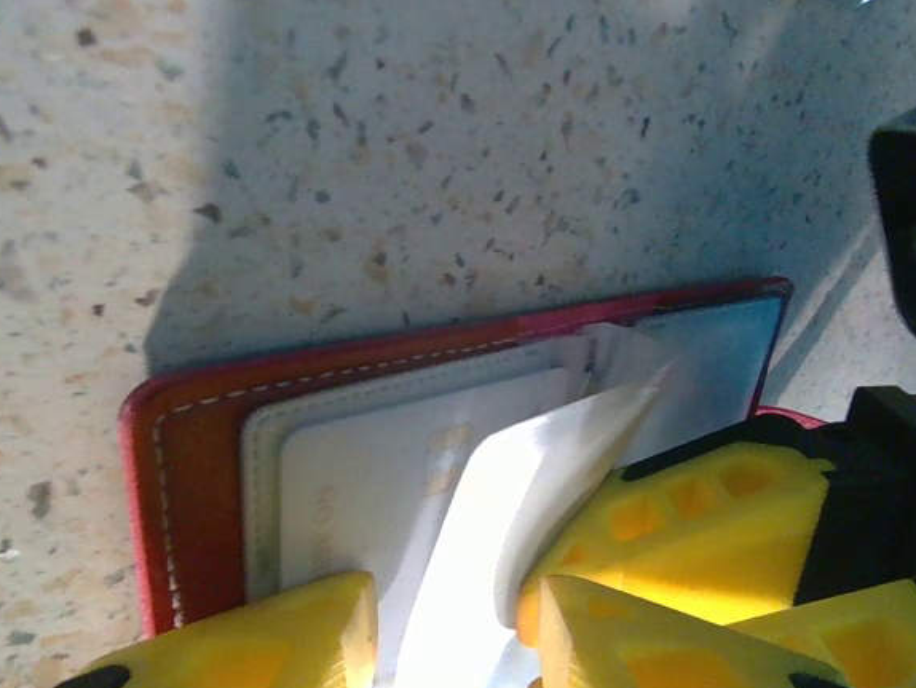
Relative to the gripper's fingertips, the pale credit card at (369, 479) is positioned 0.5 in to the left, 0.8 in up and 0.1 in forward.
